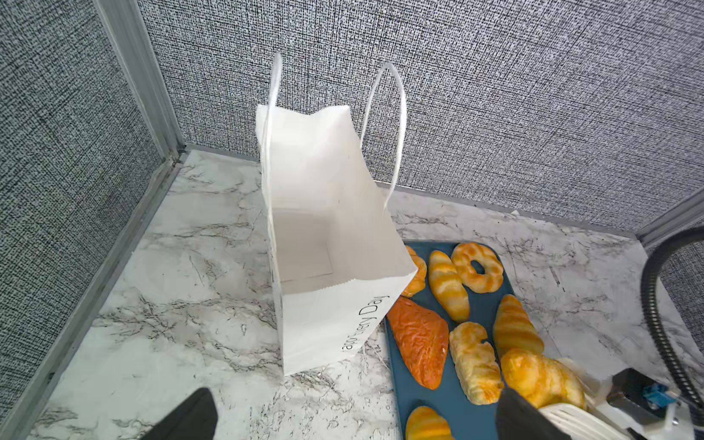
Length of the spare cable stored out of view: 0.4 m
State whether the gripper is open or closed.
Open

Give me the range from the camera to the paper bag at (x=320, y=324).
approx. 27.1 centimeters

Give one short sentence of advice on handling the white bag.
Lift it gently by both handles so it doesn't crease or tip over.

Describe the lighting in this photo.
Bright and fairly even

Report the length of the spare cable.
0.4 m

